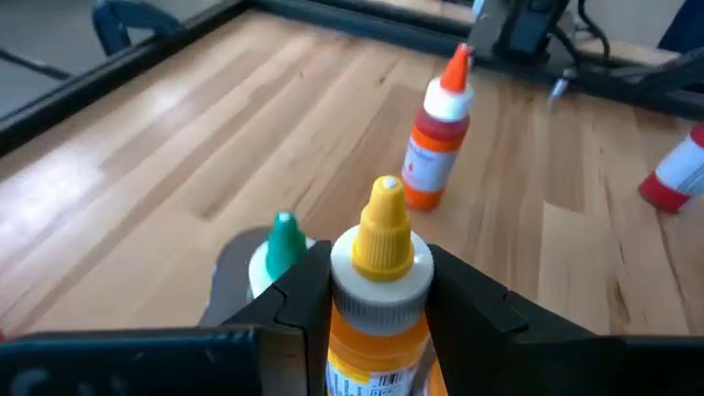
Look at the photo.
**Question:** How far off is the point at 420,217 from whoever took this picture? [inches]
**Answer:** About 10.5 in

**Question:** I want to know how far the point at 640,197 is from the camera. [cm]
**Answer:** About 29.8 cm

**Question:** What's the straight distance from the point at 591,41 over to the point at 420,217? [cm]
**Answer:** About 40.6 cm

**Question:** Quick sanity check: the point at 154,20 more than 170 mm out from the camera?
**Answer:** Yes

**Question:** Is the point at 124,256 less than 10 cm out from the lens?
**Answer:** No

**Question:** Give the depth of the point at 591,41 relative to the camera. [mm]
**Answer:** About 472 mm

